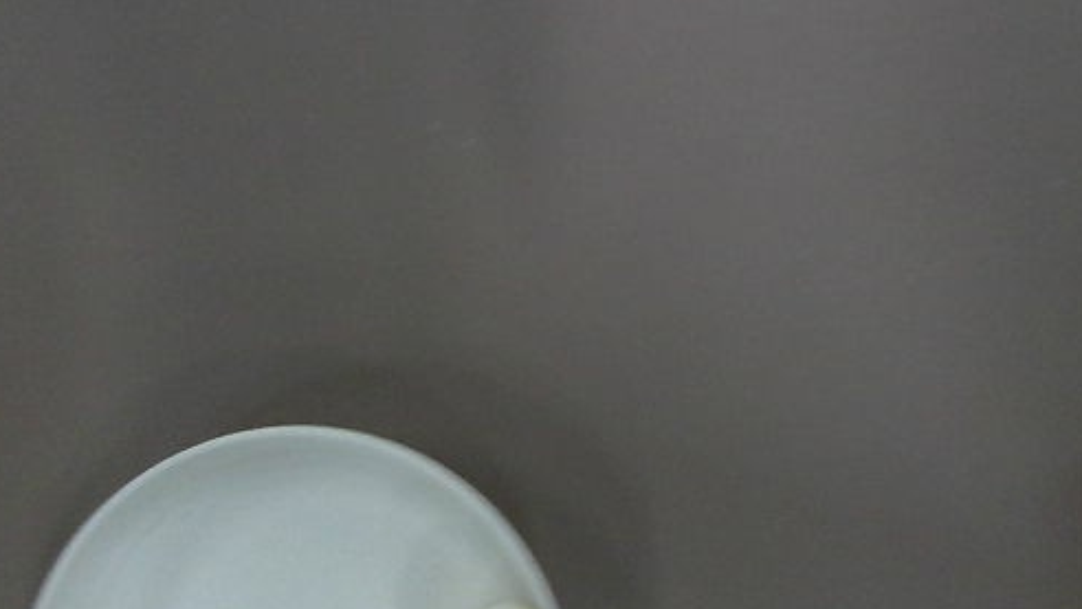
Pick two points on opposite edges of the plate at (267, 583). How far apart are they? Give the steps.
Real size ≈ 17.2 cm
Opposite edges: (47, 581), (544, 581)
Apparent size = 544 - 47 = 497 px
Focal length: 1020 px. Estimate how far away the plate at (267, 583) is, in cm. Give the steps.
Distance = focal length · real size / apparent size = 1020 · 17.2 / 497 = 35.3 cm
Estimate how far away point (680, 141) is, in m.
0.37
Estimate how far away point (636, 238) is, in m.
0.37
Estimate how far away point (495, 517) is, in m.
0.36
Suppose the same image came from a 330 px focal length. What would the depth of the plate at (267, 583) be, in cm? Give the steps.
Distance = focal length · real size / apparent size = 330 · 17.2 / 497 = 11.4 cm
